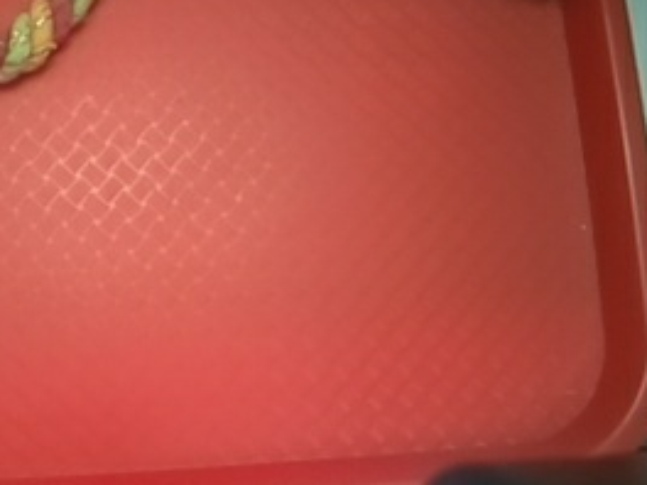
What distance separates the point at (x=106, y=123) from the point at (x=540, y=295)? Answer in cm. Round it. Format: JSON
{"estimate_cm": 17}
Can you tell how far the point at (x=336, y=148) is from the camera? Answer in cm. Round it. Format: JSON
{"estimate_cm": 31}
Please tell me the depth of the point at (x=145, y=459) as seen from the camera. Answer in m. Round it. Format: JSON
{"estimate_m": 0.27}
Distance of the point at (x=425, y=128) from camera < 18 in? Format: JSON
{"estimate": true}
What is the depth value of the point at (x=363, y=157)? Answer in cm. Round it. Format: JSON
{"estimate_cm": 31}
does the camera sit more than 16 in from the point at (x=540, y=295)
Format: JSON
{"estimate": false}
